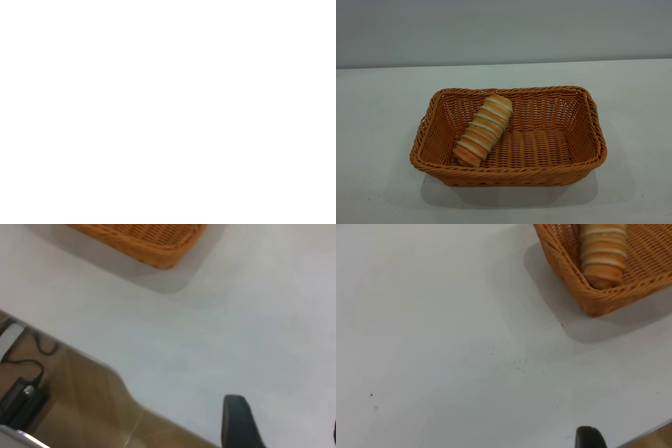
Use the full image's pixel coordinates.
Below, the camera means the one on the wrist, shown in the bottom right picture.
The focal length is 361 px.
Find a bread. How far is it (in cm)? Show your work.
Position in the image: (601, 253)
Endpoints: (581, 256), (626, 256)
Apparent size = 626 - 581 = 45 px
Actual size: about 6.1 cm
Distance = focal length * actual size / apparent size = 361 * 6.1 / 45 = 48.9 cm
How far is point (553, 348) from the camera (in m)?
0.491
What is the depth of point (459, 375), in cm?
47.8
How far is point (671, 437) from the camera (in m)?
1.279
